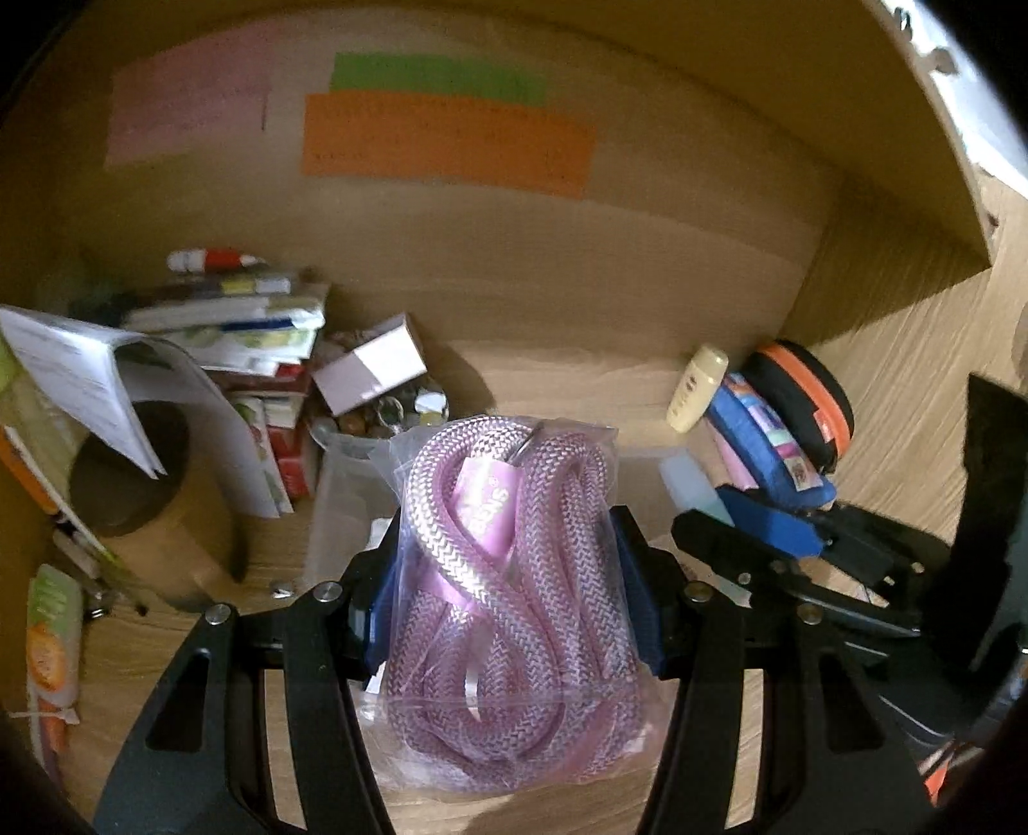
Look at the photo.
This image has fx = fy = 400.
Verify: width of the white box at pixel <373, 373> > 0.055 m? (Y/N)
N
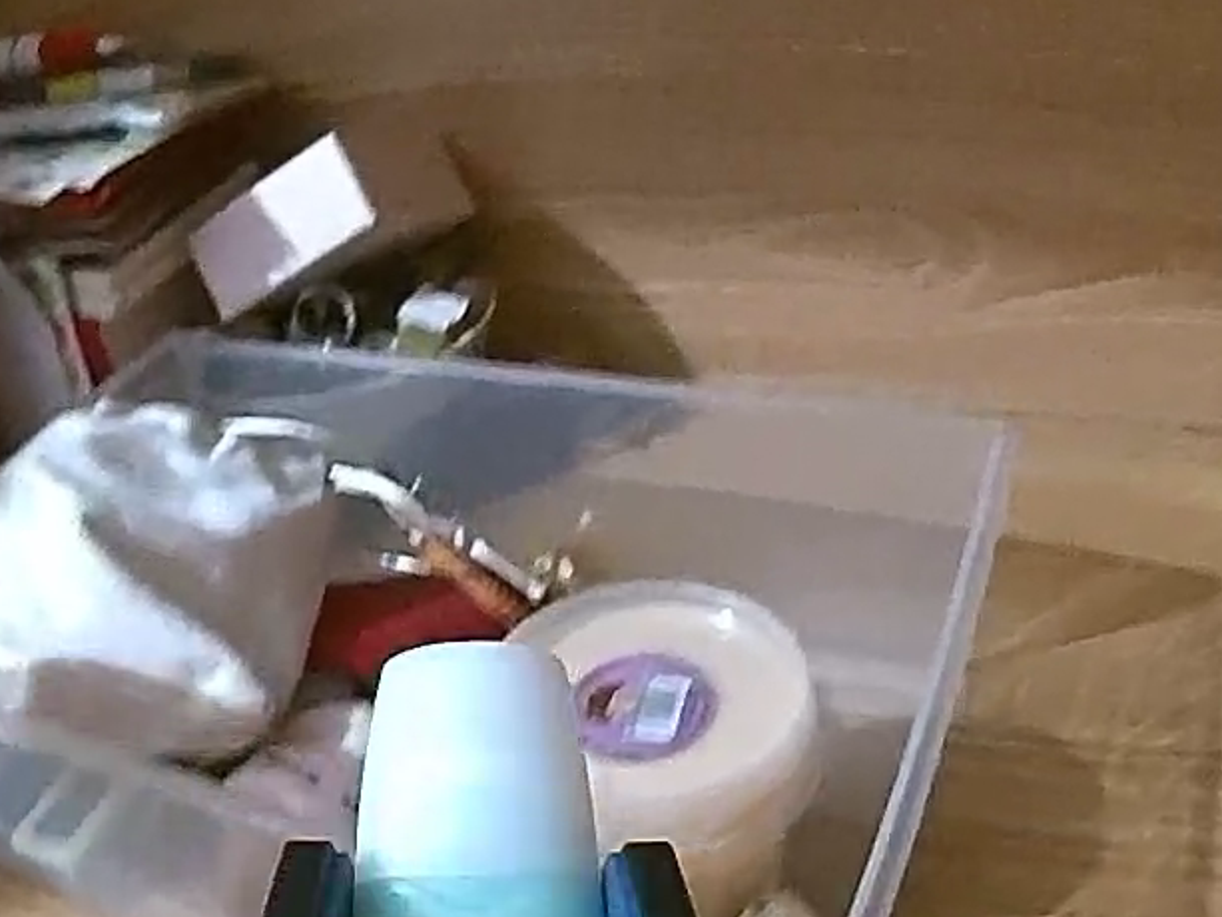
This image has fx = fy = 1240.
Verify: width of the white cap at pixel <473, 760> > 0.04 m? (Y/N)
N
